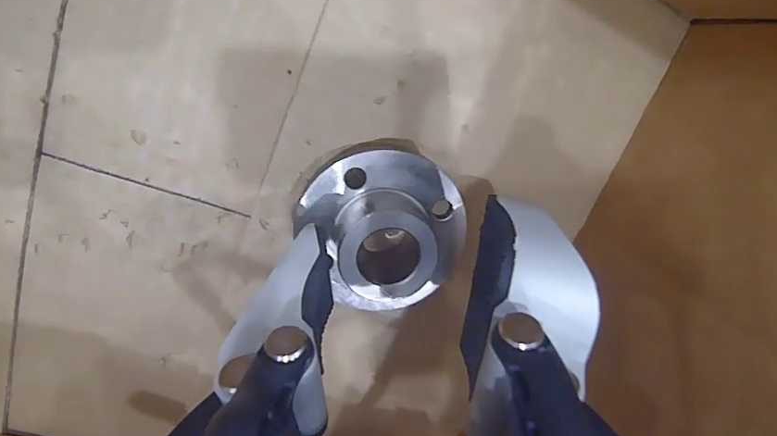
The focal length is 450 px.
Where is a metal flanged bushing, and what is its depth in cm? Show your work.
Position in the image: (390, 213)
Opposite edges: (343, 156), (428, 295)
Apparent size = √((428 − 343)² + (295 − 156)²) = 163 px
Physical size ≈ 5.3 cm
Distance from the camera = focal length × physical size / apparent size = 450 × 5.3 / 163 = 14.6 cm
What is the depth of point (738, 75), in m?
0.118
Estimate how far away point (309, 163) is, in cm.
13.7
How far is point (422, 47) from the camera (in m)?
0.129
